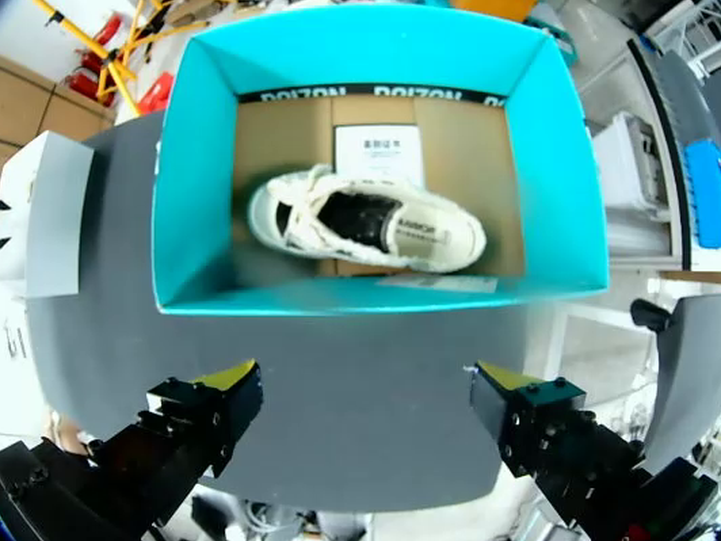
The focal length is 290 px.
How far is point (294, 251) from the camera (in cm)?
29.6
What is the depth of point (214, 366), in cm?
34.8
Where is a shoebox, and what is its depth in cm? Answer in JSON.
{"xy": [255, 114], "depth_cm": 33.7}
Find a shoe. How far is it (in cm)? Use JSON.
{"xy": [316, 213], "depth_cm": 26.8}
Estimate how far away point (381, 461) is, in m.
0.353
